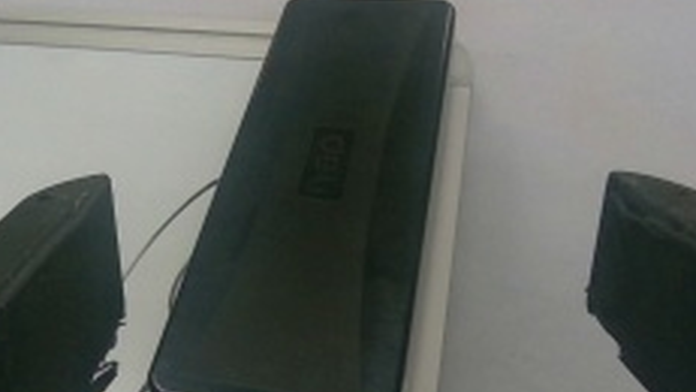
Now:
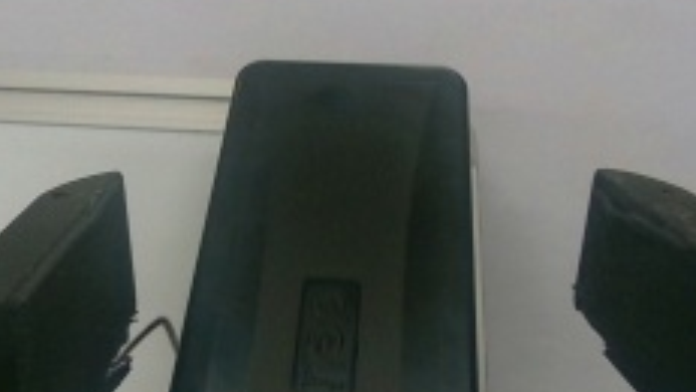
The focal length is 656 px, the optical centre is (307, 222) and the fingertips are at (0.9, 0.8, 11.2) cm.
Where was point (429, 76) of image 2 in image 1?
[426, 5]
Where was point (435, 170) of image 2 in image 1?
[417, 89]
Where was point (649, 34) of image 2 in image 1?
[643, 3]
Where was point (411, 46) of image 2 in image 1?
out of view
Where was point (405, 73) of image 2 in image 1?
[408, 2]
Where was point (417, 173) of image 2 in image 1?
[401, 89]
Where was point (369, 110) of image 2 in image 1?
[371, 24]
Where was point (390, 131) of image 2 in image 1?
[385, 47]
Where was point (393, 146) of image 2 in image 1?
[385, 61]
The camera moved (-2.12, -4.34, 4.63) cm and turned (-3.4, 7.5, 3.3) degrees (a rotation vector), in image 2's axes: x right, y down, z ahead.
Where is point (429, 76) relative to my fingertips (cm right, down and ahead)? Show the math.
In image 1: (426, 5)
Lens distortion: small
Corrected for the turn = (426, 5) rotated by (3.4, -7.5, -3.3) degrees = (327, -40)
Disparity in y = -40 − 76 = -116 px
Pixels from centre = -40 − 222 = -262 px
Depth = (focal length × move down − pixels from centre × move ahead) ÷ disparity = (656 × (-4.34) − (-262) × 4.63) ÷ (-116) = (-2847.04 − (-1213.06)) ÷ (-116) = -1633.98 ÷ (-116) = 14.1 cm
Right of the camera = (x − centre x) × depth ÷ focal length = (429 − 307) × 14.1 ÷ 656 = 2.6 cm
Down from the camera = (y − centre y) × depth ÷ focal length = (76 − 222) × 14.1 ÷ 656 = -3.1 cm
From the fingertips = (right, down, depth) − fingertips = (2.6, -3.1, 14.1) − (0.9, 0.8, 11.2) = (1.7, -3.9, 2.9) cm
Between the fingers? no
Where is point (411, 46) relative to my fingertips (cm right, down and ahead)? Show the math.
In image 1: out of view, so can't triangulate
Depth by eye ≈ 19.4 cm
Right of the camera = (x − centre x) × depth ÷ focal length = (411 − 307) × 19.4 ÷ 656 = 3.1 cm
Down from the camera = (y − centre y) × depth ÷ focal length = (46 − 222) × 19.4 ÷ 656 = -5.2 cm
From the fingertips = (right, down, depth) − fingertips = (3.1, -5.2, 19.4) − (0.9, 0.8, 11.2) = (2.2, -6.0, 8.2) cm
Between the fingers? no
